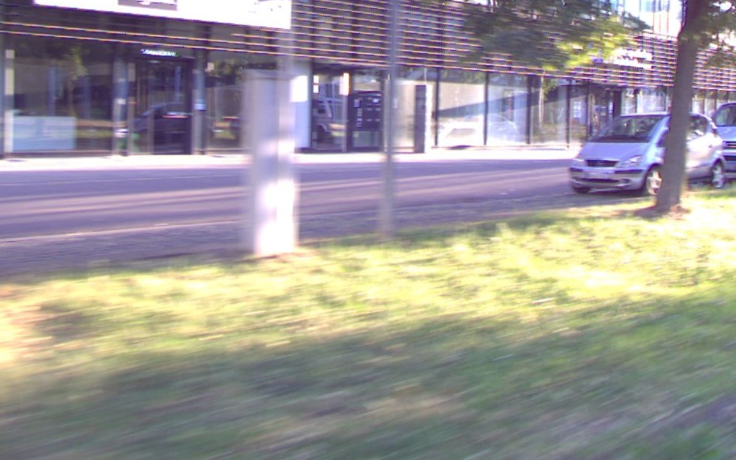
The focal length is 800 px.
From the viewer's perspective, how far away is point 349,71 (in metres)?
24.4

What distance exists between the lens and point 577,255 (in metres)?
8.29

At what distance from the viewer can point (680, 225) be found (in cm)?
1040

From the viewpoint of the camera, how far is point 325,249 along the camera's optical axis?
809 centimetres

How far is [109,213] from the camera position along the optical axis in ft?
36.0

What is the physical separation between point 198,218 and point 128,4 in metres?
9.71

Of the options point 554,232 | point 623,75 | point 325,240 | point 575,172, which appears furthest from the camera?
point 623,75

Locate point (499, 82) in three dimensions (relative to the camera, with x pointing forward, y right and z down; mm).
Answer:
(29457, 4893, -5295)

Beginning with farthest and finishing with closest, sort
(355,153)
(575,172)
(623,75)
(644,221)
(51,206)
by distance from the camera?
(623,75)
(355,153)
(575,172)
(51,206)
(644,221)

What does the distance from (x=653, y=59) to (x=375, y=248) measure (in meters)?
30.2

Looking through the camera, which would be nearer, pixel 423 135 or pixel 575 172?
pixel 575 172

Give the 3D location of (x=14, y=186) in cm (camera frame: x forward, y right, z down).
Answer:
(1351, -603, -71)

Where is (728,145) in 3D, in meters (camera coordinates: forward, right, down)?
(16.63, 7.48, -1.70)

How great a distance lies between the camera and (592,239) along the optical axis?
924 centimetres

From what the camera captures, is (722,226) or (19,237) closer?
(19,237)

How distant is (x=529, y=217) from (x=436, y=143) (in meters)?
17.2

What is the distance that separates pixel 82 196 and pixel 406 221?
18.6ft

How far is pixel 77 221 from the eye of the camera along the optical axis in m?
10.3

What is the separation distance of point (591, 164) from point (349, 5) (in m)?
11.6

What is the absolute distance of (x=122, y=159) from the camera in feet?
60.8

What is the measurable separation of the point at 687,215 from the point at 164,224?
7090 millimetres

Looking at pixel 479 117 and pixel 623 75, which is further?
pixel 623 75

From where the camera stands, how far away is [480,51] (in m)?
9.30
